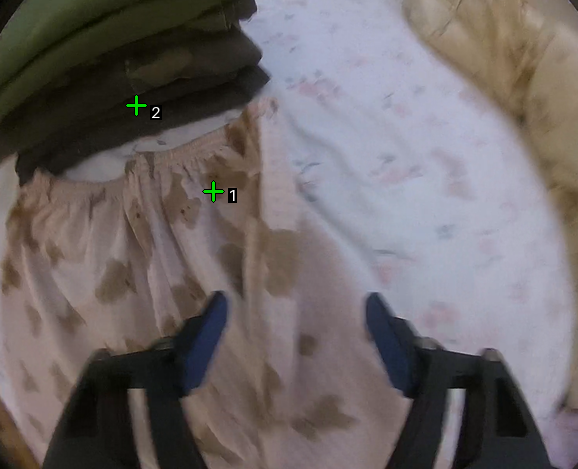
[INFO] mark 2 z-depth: 15.0 cm
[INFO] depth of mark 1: 15.6 cm
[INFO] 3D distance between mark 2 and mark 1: 11.2 cm
